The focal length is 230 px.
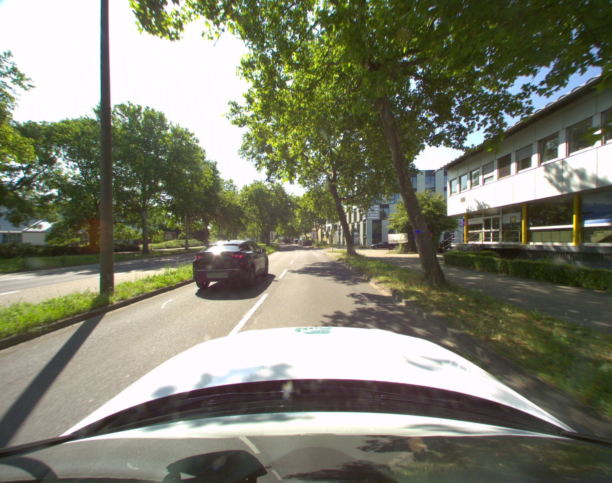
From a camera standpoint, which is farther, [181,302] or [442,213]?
[442,213]

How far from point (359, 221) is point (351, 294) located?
55935 millimetres

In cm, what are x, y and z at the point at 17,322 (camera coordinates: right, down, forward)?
(-516, 143, 403)

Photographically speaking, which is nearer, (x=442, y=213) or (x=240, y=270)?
(x=240, y=270)

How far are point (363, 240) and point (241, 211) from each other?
3075cm

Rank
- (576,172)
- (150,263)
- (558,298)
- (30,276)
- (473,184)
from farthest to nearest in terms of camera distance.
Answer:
(473,184)
(150,263)
(30,276)
(576,172)
(558,298)

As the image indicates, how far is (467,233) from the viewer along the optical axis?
2111cm

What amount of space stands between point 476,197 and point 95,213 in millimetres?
46991

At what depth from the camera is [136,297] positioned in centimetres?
634

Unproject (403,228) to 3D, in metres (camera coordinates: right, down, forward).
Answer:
(12.42, -1.46, 30.37)

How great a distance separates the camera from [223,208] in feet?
141

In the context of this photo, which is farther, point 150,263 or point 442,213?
point 442,213

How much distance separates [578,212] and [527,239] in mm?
3297

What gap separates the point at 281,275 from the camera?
1063 cm

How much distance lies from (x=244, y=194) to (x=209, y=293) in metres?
44.7

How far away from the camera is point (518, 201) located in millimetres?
14892

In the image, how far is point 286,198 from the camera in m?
51.6

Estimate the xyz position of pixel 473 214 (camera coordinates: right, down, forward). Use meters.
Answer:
(15.00, -2.37, 21.08)

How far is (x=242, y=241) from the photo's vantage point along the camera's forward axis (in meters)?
8.00

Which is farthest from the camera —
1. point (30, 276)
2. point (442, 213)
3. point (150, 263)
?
point (442, 213)

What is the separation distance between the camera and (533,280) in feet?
27.7

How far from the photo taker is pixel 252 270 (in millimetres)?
7892

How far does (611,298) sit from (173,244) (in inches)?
2310
